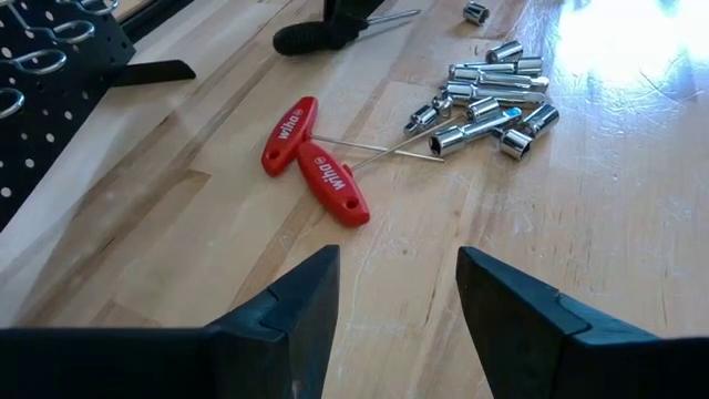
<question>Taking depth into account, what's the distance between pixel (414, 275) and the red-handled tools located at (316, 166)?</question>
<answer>4 in or so.</answer>
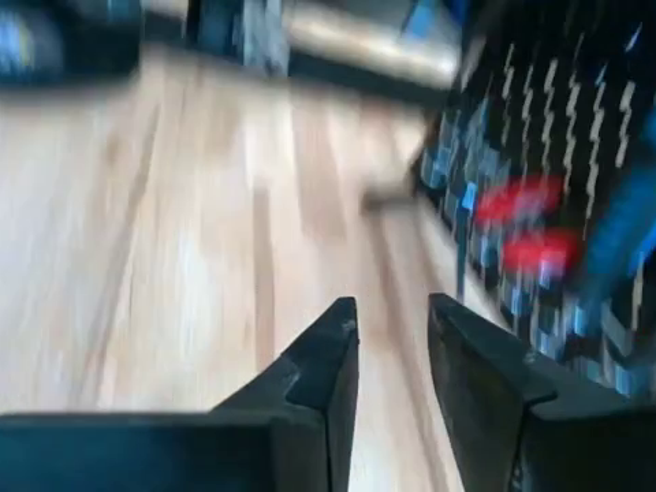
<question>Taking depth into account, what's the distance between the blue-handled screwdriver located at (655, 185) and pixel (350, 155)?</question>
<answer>12 in or so.</answer>
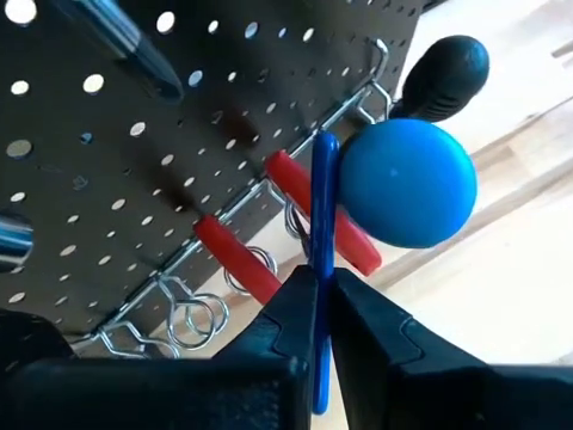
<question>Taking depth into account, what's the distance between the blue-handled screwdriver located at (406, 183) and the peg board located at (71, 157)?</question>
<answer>4 in or so.</answer>
